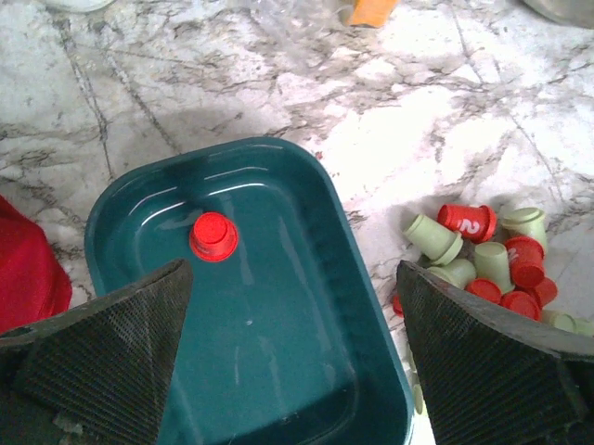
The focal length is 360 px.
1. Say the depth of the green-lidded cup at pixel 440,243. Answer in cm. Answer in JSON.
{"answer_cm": 30.7}
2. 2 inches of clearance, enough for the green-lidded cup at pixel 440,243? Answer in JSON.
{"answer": true}
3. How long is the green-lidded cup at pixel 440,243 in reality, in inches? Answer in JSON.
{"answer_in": 1.8}
